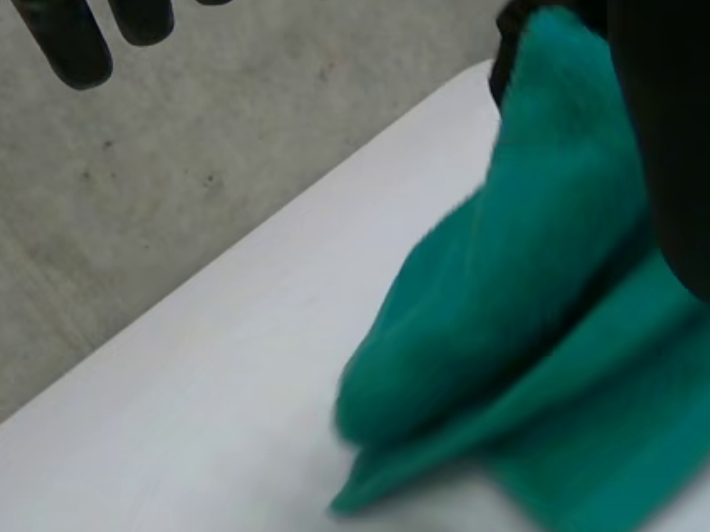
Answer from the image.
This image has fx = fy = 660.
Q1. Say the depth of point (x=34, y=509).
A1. Maybe 44.7 centimetres.

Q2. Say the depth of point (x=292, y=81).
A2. Maybe 79.2 centimetres.

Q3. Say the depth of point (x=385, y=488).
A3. Maybe 30.1 centimetres.

